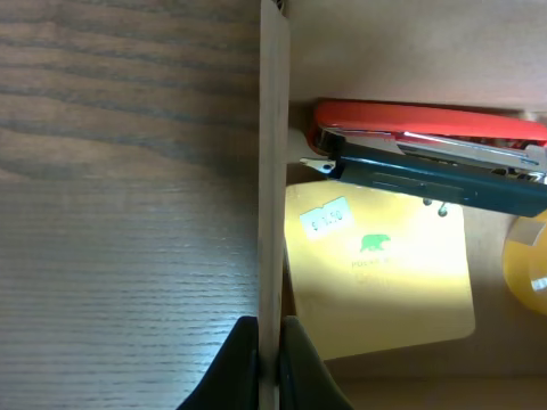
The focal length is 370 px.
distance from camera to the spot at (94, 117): 16.3 centimetres
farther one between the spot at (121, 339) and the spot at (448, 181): The spot at (121, 339)
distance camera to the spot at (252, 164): 17.0 centimetres
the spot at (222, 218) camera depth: 17.0 centimetres
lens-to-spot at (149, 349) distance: 17.2 centimetres
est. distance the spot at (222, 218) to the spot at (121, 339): 7.4 centimetres
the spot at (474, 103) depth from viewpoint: 16.4 centimetres
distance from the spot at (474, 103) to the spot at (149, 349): 18.5 centimetres
